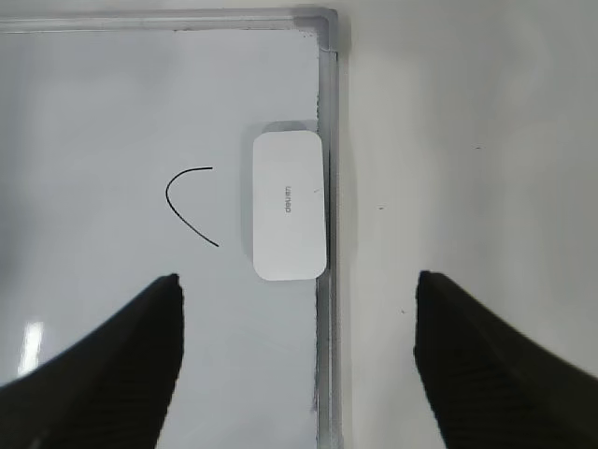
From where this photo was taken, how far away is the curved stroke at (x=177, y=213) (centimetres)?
42.3 centimetres from the camera.

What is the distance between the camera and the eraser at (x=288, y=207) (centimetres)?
I'd estimate 40.7 centimetres.

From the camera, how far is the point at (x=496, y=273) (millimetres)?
Roughly 405 millimetres.

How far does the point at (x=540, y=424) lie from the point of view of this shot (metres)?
Roughly 0.066 metres from the viewpoint.

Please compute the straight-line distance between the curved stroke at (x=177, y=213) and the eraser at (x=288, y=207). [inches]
approx 4.1 inches

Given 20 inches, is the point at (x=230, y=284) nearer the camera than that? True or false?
True.

